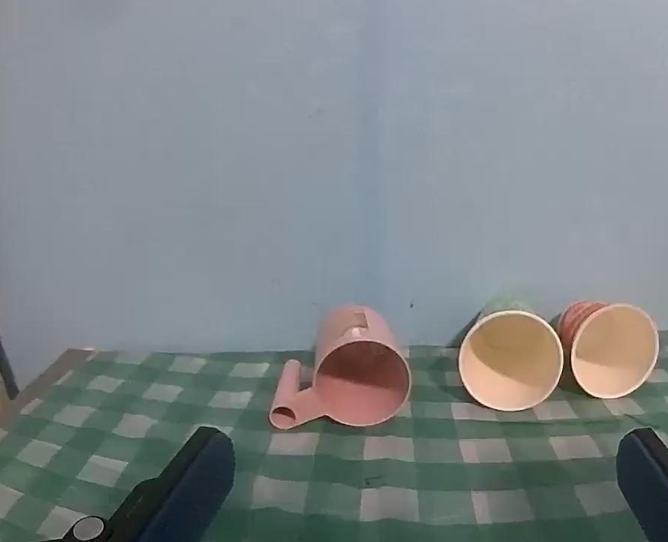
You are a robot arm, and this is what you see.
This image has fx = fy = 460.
Query: Need depth of the point at (109, 121) from the camera.
Result: The point at (109, 121) sits about 44.4 cm away.
Query: What distance separates the point at (601, 176) from the camera?
Result: Roughly 44.0 cm from the viewpoint.
Query: From the camera, how far is the point at (491, 391)?
Result: I'd say 37.4 cm.
